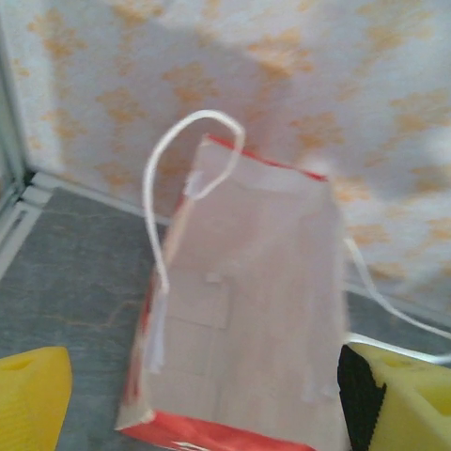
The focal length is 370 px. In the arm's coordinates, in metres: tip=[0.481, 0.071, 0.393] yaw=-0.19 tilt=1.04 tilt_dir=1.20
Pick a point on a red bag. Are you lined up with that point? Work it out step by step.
Red bag: pixel (249, 283)
Where the gripper would land if lowered straight down: (138, 412)
Offset right in the image ≈ 0.151 m
Offset up in the image ≈ 0.169 m
Image right, in the arm's axes = (cos(yaw), sin(yaw)) = (cos(-0.19), sin(-0.19)) = (0.982, -0.189)
Image up, in the arm's axes = (-sin(yaw), cos(yaw)) = (0.189, 0.982)
Move = offset right × image right + offset up × image up = 0.151 × (0.982, -0.189) + 0.169 × (0.189, 0.982) = (0.180, 0.137) m
New position = tip + move = (0.481, 0.071) + (0.180, 0.137) = (0.661, 0.208) m
Distance to move = √(0.180² + 0.137²) = 0.226 m
Lined up (within 0.02 m)? 0.226 ≥ 0.02, so no
